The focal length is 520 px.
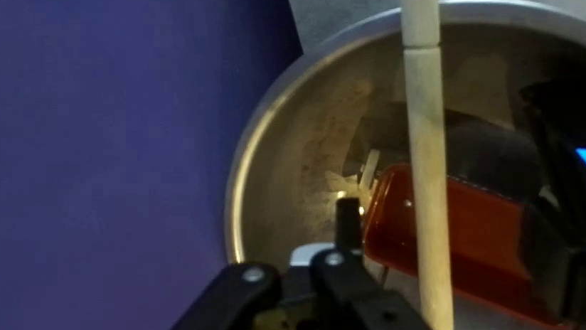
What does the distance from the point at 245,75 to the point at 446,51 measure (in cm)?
9.0

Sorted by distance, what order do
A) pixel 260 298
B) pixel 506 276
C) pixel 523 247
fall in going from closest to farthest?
pixel 260 298 < pixel 523 247 < pixel 506 276

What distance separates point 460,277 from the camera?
222 mm

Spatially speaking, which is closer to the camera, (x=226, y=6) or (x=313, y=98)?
(x=313, y=98)

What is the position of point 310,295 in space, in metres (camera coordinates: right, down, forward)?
(0.004, 0.030, 0.118)

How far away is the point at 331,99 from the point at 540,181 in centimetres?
10.5

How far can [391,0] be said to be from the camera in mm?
229

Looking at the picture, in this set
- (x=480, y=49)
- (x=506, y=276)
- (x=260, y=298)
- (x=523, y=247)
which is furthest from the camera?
(x=506, y=276)

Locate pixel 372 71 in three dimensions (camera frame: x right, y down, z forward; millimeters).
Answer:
(32, -38, 210)

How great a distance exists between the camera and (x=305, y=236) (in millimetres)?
254

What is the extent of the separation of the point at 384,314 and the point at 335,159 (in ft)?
0.509

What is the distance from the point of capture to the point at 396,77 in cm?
21.9

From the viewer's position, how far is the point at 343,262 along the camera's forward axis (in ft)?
0.398

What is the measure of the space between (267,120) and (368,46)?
4.5 cm

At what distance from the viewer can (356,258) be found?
124 millimetres

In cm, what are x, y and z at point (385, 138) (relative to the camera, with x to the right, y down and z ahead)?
(4.4, -1.3, 24.2)

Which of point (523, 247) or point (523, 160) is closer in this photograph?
point (523, 247)

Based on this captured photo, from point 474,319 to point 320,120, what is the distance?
12.6cm

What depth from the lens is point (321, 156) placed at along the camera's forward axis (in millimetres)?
241

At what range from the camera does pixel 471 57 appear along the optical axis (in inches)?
7.95

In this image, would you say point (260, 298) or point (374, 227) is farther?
point (374, 227)

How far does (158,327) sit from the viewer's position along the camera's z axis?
22.0 cm

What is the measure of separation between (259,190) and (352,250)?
96 millimetres
